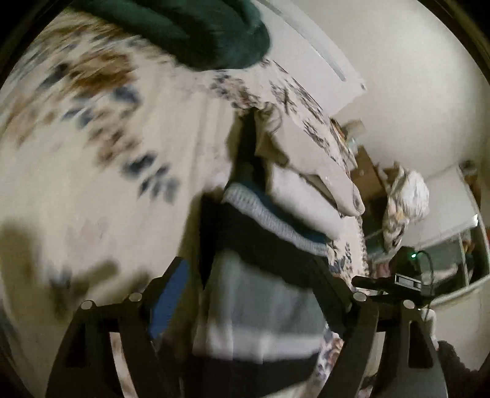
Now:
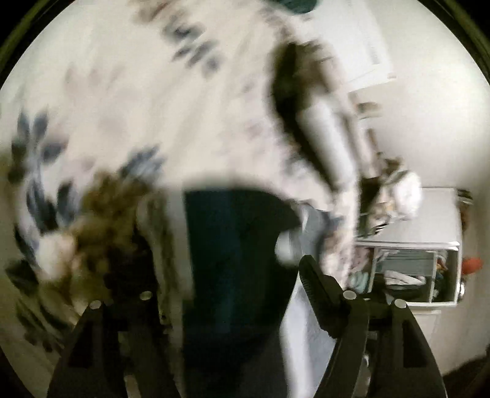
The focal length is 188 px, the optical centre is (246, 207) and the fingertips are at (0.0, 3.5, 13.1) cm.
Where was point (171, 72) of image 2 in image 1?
[141, 209]
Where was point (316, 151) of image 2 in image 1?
[297, 215]
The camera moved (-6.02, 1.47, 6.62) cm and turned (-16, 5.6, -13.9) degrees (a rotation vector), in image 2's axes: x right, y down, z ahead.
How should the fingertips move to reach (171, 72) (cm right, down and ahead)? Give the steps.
Match in image 1: (141, 209)
Lens distortion: too large to triangulate
Estimated depth ≈ 13.7 cm
Right of the camera ≈ -7.3 cm
Down from the camera ≈ -13.2 cm
Offset = (right, down, depth) - fingertips = (-7.3, -13.2, 13.7) - (0.0, 3.5, 13.1) = (-7.3, -16.7, 0.6) cm
Between the fingers? no
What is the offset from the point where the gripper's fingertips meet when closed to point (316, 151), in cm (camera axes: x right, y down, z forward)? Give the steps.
Match in image 1: (297, 215)
Lens distortion: too large to triangulate
Estimated depth ≈ 31.2 cm
Right of the camera ≈ 12.7 cm
Down from the camera ≈ -10.0 cm
Offset = (right, down, depth) - fingertips = (12.7, -10.0, 31.2) - (0.0, 3.5, 13.1) = (12.7, -13.5, 18.1) cm
Between the fingers? no
